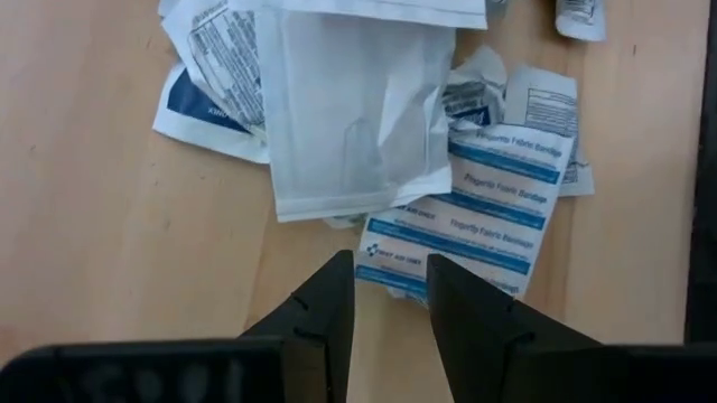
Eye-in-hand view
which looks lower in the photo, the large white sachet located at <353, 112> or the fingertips In the photo, the fingertips appear lower than the large white sachet located at <353, 112>.
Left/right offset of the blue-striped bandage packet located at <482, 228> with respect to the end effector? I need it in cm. Maybe 3.0 centimetres right.
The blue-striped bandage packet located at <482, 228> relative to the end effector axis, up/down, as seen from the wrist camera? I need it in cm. Looks like 0.7 centimetres up.
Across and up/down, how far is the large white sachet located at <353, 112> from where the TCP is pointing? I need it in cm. About 1.3 centimetres left and 4.4 centimetres up.
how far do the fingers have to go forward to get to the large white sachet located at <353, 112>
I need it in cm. About 1.5 centimetres.
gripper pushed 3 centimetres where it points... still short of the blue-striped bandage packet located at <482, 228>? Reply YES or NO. NO.
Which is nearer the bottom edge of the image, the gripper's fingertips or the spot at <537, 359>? The spot at <537, 359> is closer to the bottom edge than the gripper's fingertips.
